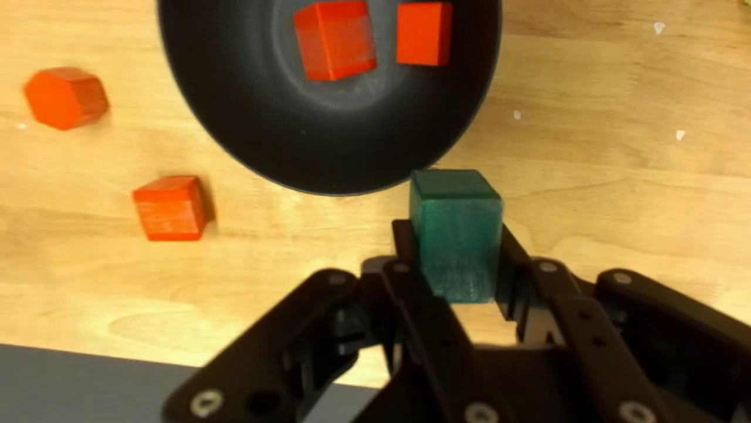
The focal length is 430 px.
The longest measurement of the teal block is around 5cm.
In reality, the teal block is 3cm wide.
Looking at the black bowl and the teal block, the one further back is the black bowl.
